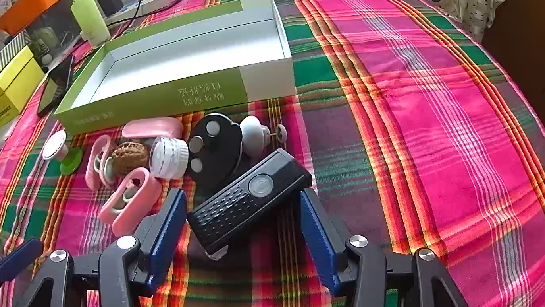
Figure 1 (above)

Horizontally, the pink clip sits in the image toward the left.
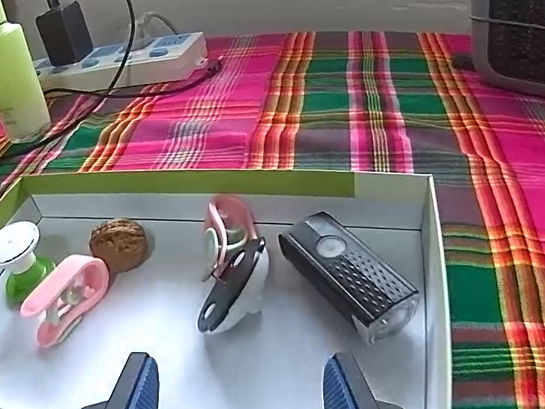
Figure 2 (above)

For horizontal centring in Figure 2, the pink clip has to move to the right.
